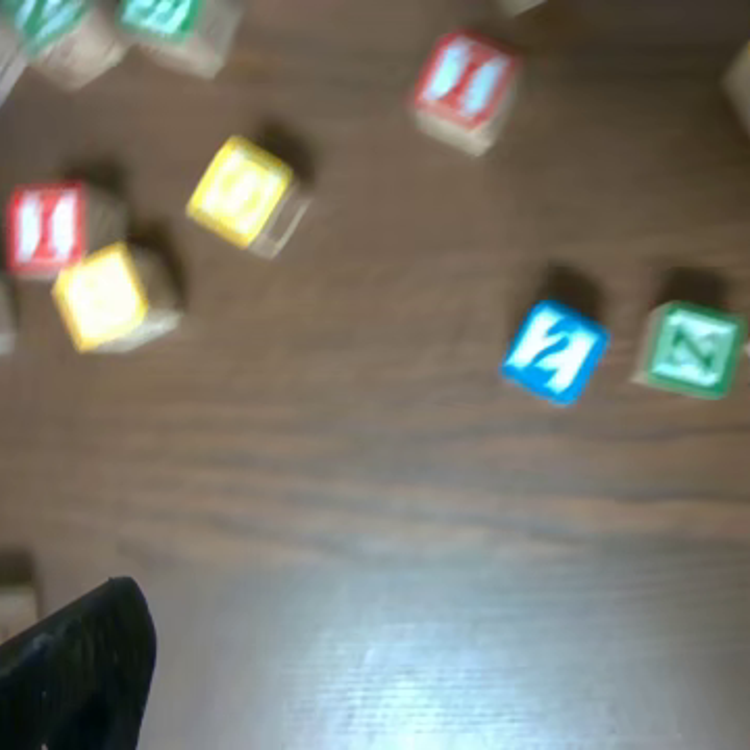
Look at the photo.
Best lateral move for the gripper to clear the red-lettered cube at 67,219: right.
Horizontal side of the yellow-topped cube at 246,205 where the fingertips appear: right
